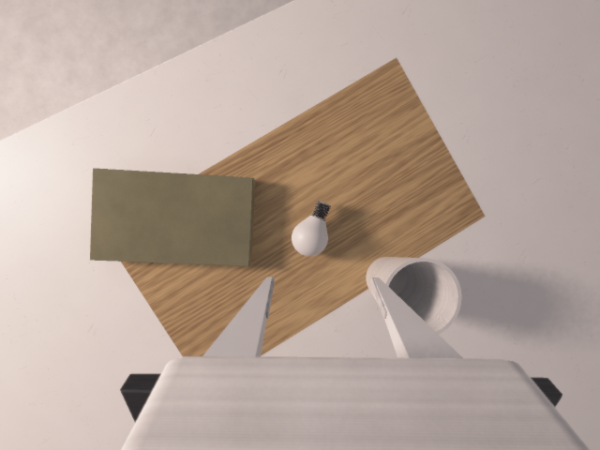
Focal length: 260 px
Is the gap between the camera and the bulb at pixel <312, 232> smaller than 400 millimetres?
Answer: yep
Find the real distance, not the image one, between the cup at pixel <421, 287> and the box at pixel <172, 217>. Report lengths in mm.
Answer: 263 millimetres
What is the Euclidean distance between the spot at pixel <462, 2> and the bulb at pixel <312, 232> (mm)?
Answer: 312 millimetres
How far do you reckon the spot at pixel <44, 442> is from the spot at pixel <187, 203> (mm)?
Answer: 303 millimetres
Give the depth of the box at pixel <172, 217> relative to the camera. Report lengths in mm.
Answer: 262 millimetres
